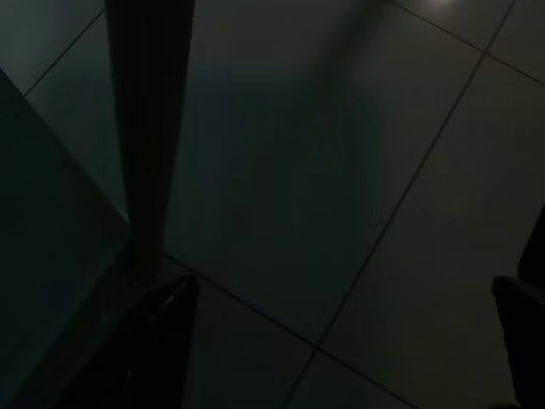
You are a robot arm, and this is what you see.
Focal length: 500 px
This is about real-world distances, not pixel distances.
[INFO] direct distance point (147, 41)–point (351, 278): 51.2 centimeters.
[INFO] point (147, 41) camera depth: 29.2 centimeters.
[INFO] point (431, 65) distance to camera: 86.0 centimeters.
